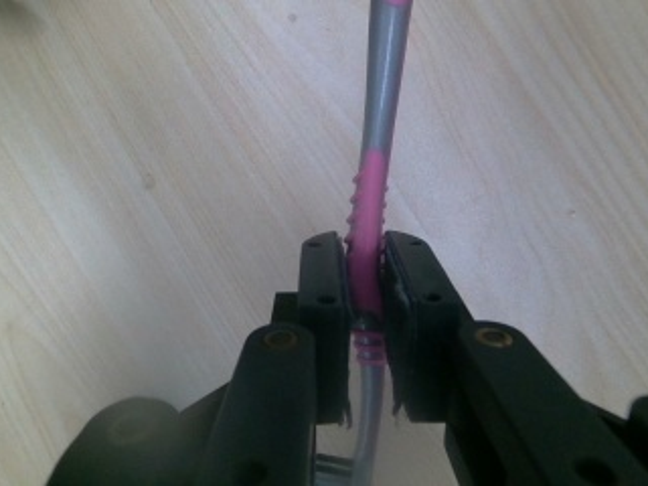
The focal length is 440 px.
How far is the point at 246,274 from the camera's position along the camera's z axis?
172mm

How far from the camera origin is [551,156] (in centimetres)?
16.4

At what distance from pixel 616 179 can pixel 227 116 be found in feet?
0.488

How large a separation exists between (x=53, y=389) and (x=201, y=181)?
0.345ft

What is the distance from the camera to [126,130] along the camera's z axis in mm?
174

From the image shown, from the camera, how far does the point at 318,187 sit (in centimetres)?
17.0

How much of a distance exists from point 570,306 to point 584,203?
0.128 feet

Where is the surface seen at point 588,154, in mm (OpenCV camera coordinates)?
(98, -33, 163)

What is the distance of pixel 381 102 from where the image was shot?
0.273ft

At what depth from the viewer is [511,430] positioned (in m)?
0.053

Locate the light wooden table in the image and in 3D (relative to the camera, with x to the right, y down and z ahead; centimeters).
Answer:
(98, 203), at (-9.0, -1.6, 17.5)

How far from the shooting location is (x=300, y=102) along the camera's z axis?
0.556 feet

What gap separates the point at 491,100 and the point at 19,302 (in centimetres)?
20.3

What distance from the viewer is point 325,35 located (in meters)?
0.168

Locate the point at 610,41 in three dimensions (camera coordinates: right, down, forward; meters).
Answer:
(0.105, -0.074, 0.161)

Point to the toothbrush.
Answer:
[367,207]
